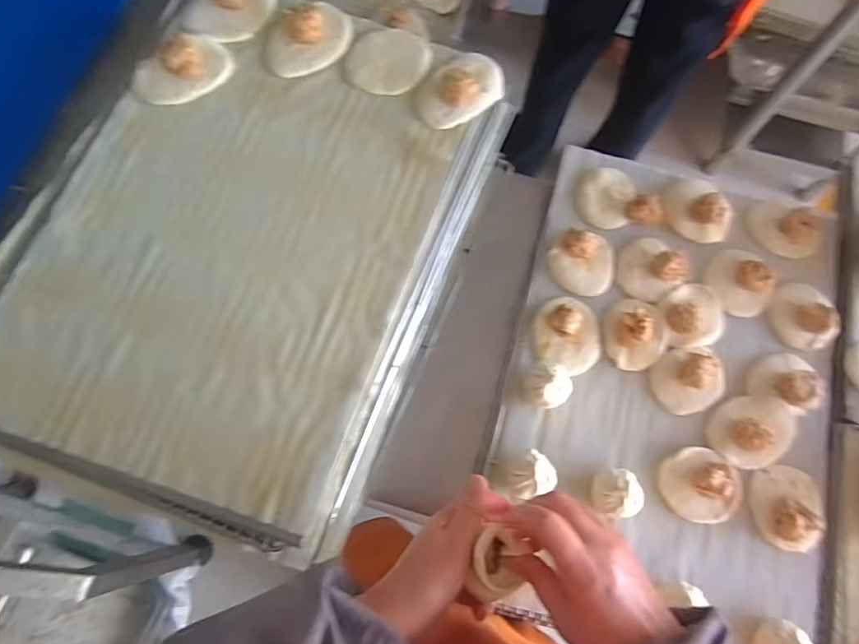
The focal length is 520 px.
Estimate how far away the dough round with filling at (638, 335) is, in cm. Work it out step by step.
Endpoints: (634, 299), (634, 372)
True size ≈ 8.9 cm
Size in pixels = 372 - 299 = 73 px
Depth = focal length * true size / size in pixels = 520 * 8.9 / 73 = 63.4 cm
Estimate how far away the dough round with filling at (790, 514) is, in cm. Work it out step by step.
Endpoints: (785, 465), (785, 552)
True size ≈ 10.0 cm
Size in pixels = 552 - 465 = 87 px
Depth = focal length * true size / size in pixels = 520 * 10.0 / 87 = 59.8 cm
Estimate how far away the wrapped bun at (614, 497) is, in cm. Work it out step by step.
Endpoints: (589, 494), (644, 494)
True size ≈ 6.2 cm
Size in pixels = 644 - 589 = 55 px
Depth = focal length * true size / size in pixels = 520 * 6.2 / 55 = 58.6 cm
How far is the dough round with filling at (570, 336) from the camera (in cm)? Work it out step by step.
Endpoints: (569, 297), (569, 376)
True size ≈ 9.6 cm
Size in pixels = 376 - 297 = 79 px
Depth = focal length * true size / size in pixels = 520 * 9.6 / 79 = 63.2 cm
